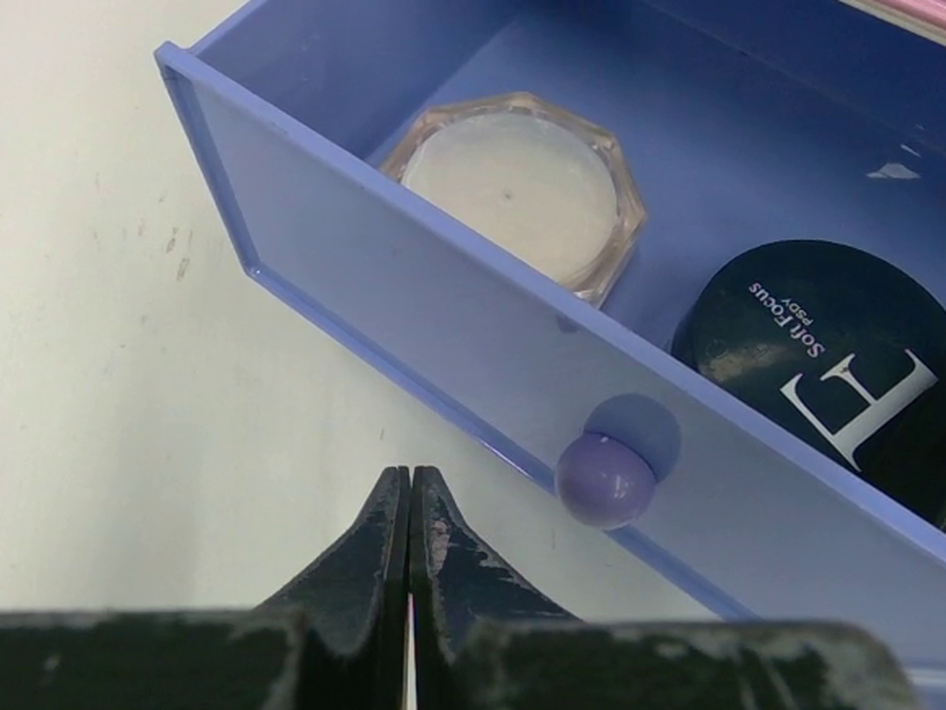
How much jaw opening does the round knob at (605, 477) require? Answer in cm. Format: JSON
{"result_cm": 2.0}
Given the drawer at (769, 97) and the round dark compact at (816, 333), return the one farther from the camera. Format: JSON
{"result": "drawer"}
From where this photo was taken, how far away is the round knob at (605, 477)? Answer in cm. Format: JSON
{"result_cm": 14.5}
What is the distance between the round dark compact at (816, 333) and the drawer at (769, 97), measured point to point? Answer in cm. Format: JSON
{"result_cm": 11.8}
